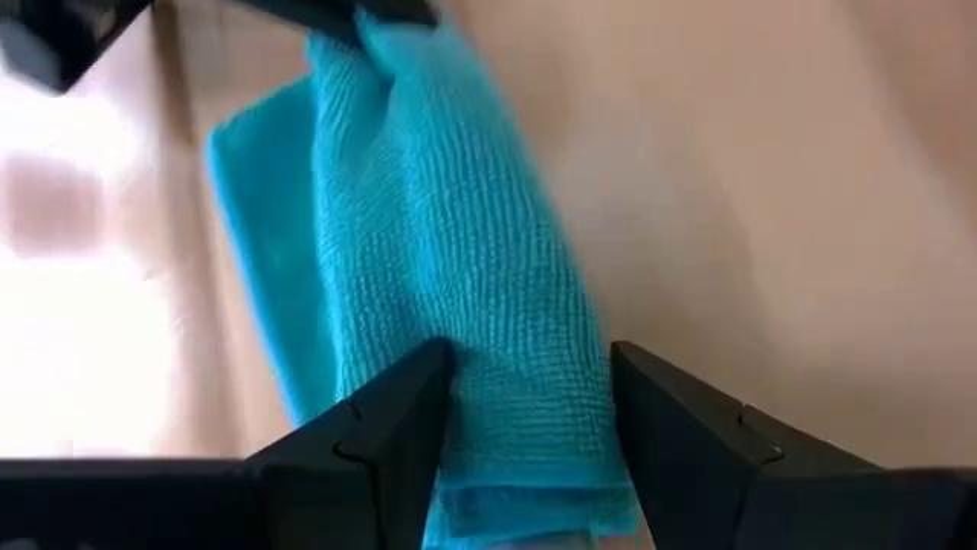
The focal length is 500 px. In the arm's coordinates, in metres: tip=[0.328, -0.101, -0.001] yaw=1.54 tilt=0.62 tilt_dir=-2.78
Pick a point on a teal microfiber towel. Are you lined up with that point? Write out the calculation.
Teal microfiber towel: at (402, 245)
Spot straight below the gripper: (538, 365)
Offset right in the picture ≈ -0.030 m
Offset up in the picture ≈ 0.027 m
Picture right, in the arm's axes = (cos(yaw), sin(yaw)) = (cos(1.54), sin(1.54)) = (0.031, 1.000)
Picture up, in the arm's axes = (-sin(yaw), cos(yaw)) = (-1.000, 0.031)
Move = offset right · picture right + offset up · picture up = -0.030 · (0.031, 1.000) + 0.027 · (-1.000, 0.031) = (-0.028, -0.029) m
New position = tip + move = (0.328, -0.101) + (-0.028, -0.029) = (0.300, -0.130) m
Length of the move = √((-0.028)² + (-0.029)²) = 0.040 m
Lined up (within 0.02 m)? 0.040 ≥ 0.02, so no
